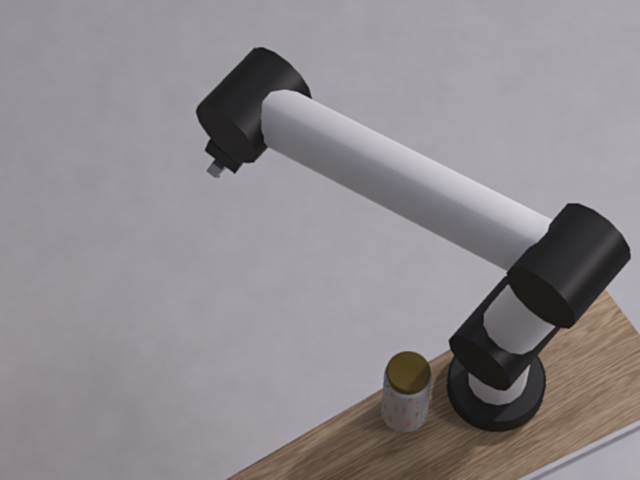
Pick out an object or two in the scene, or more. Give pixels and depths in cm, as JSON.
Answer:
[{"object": "jar", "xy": [406, 391], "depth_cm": 333.2}]

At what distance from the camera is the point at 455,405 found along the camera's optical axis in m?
3.460

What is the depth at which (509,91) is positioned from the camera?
460.7cm

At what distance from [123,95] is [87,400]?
2.062 feet

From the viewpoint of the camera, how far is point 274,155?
454.2 cm

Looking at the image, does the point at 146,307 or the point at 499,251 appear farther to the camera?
the point at 146,307

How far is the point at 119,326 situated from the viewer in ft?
14.382

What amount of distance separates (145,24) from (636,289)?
1.075 meters

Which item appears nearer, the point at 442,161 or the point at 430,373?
the point at 430,373

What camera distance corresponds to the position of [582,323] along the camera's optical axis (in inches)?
139.51

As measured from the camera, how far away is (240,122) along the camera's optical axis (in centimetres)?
320.4

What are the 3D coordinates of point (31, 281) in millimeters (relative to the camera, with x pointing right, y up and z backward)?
(-528, -76, -4422)

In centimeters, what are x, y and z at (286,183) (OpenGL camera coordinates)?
(-6.3, 10.6, -451.6)

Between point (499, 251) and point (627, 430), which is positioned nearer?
point (499, 251)

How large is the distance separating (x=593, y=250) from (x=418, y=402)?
48.3 cm

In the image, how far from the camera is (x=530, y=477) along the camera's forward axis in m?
3.422

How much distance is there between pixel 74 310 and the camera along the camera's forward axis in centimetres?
439.7

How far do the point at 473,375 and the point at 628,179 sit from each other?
126.3cm
